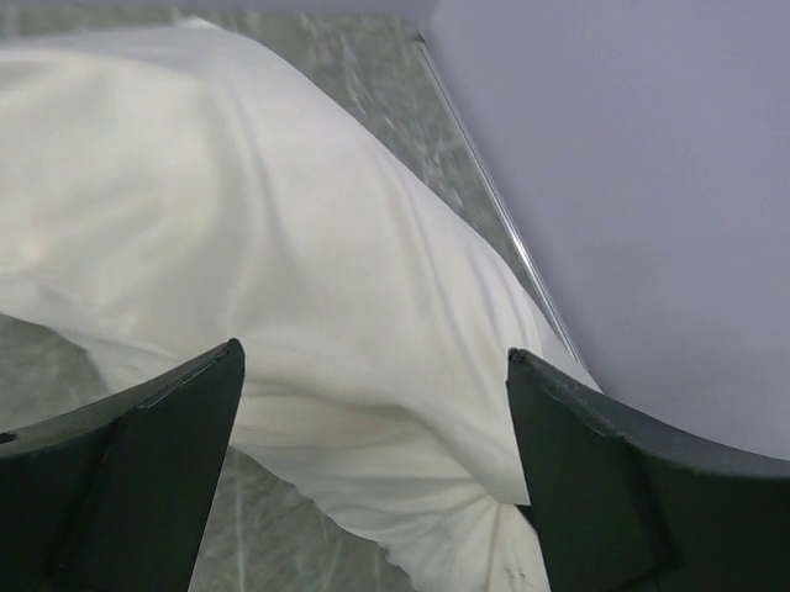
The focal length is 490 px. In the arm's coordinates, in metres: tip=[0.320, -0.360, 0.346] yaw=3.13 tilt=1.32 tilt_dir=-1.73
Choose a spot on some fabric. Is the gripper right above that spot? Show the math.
Fabric: at (321, 247)
Spot straight below the gripper: (252, 419)
Gap right in the image ≈ 0.018 m
Gap up in the image ≈ 0.094 m
Image right, in the arm's axes = (cos(yaw), sin(yaw)) = (cos(3.13), sin(3.13)) = (-1.000, 0.012)
Image up, in the arm's axes = (-sin(yaw), cos(yaw)) = (-0.012, -1.000)
Move = gap right × image right + gap up × image up = 0.018 × (-1.000, 0.012) + 0.094 × (-0.012, -1.000) = (-0.019, -0.094) m
Goal = tip + move = (0.320, -0.360) + (-0.019, -0.094) = (0.301, -0.454) m
Length of the move = √((-0.019)² + (-0.094)²) = 0.096 m
Lined up (within 0.02 m)? 0.096 ≥ 0.02, so no
